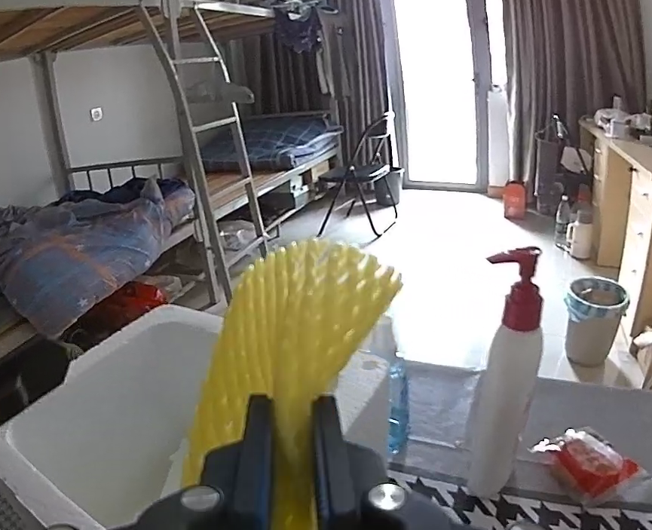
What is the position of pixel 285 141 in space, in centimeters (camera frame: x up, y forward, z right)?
(90.8, 330.9, -28.9)

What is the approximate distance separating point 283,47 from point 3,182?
2617 mm

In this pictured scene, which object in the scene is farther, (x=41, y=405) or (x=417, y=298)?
(x=417, y=298)

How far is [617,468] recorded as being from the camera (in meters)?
0.295

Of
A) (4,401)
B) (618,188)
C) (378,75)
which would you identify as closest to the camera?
(4,401)

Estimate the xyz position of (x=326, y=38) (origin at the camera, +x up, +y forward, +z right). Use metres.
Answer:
(1.765, 3.298, 0.031)

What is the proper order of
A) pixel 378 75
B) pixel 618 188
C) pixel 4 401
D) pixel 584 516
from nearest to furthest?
pixel 4 401
pixel 584 516
pixel 618 188
pixel 378 75

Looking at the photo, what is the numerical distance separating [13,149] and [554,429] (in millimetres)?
2650

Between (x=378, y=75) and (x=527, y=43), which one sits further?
(x=378, y=75)

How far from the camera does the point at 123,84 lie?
2750 millimetres

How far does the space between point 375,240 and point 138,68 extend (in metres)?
2.032

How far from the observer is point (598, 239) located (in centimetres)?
234.5

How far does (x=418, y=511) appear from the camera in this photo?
0.073 meters

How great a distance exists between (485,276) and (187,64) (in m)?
1.809

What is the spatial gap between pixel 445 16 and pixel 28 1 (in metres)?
3.171

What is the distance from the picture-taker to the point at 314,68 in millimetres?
3674

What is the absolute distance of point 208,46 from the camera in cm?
197.5

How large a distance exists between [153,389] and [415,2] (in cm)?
390.6

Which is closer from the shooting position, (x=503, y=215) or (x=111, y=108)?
(x=111, y=108)

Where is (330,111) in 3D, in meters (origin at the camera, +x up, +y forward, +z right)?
(1.248, 3.621, 0.049)

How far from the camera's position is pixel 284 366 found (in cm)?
12.2

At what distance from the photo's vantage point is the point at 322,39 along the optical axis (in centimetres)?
320.2

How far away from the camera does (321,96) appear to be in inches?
146.61
